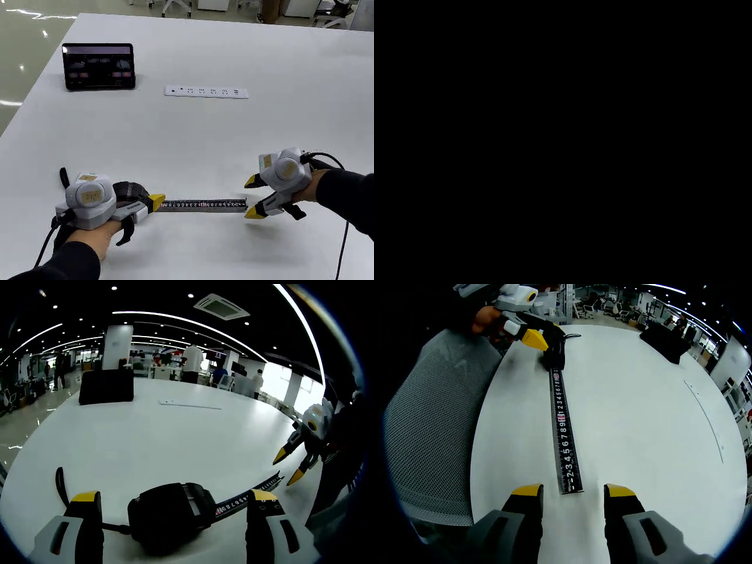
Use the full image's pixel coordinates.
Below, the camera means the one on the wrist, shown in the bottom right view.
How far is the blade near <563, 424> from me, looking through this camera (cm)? That's 17.0 centimeters.
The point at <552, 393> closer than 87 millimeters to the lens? No
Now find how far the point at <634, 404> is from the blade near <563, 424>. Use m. My estimate is 0.136 meters.
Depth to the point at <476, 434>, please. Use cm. Maybe 17.6 centimeters.
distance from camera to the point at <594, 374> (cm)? 24.3 centimeters, roughly.
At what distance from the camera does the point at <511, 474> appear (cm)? Its depth is about 14.8 centimeters.
